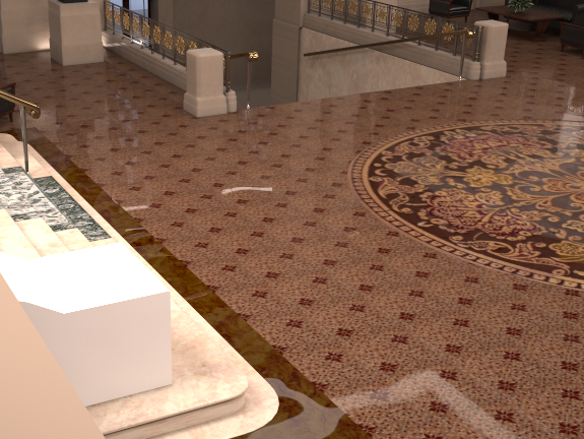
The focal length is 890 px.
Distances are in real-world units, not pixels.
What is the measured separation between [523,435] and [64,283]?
2.96 meters

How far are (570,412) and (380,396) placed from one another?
119 centimetres

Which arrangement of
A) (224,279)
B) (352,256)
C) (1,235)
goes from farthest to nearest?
1. (352,256)
2. (224,279)
3. (1,235)

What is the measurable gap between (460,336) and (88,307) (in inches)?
113

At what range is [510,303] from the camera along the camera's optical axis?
7.18m

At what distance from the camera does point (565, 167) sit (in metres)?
10.4

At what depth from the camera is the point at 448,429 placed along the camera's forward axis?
5.56 metres

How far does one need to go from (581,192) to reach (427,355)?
13.2 feet

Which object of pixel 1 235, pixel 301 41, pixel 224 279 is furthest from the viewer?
pixel 301 41

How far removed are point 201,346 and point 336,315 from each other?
1258mm

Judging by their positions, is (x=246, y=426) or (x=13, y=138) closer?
(x=246, y=426)

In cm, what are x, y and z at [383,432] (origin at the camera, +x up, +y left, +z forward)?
(-131, -56, 549)

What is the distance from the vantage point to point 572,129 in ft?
38.7

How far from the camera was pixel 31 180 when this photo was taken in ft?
28.0

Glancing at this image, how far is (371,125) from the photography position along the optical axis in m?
11.7

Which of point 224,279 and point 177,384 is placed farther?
point 224,279

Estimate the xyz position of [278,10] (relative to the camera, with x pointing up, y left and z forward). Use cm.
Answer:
(428, 29, 1865)

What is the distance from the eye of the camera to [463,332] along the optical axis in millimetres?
6702

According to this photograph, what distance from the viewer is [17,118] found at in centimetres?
1158

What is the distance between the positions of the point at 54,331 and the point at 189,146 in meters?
5.81

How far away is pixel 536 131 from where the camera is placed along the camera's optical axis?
1166cm

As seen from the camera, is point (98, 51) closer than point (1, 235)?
No

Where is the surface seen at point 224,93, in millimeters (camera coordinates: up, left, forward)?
(1678, 906, 12061)
